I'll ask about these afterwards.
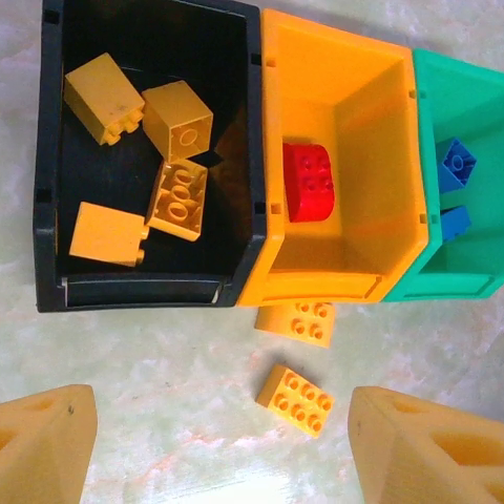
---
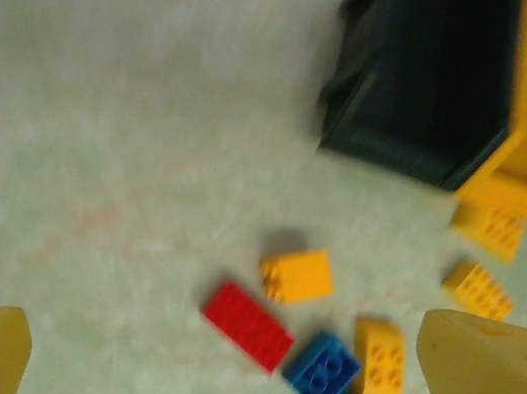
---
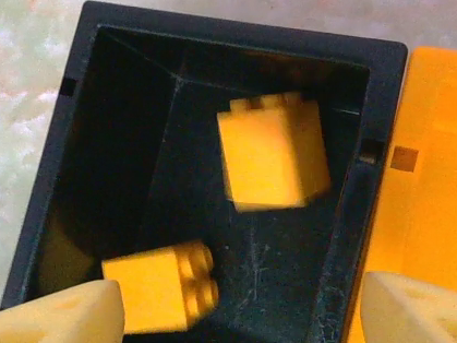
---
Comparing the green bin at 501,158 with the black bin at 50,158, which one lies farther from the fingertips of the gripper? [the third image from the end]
The green bin
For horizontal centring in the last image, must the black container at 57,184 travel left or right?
Right
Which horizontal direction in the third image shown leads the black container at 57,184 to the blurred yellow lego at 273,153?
Right
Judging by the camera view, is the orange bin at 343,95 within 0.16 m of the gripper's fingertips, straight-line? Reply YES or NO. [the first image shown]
NO
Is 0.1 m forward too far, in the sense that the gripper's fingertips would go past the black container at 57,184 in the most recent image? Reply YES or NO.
YES
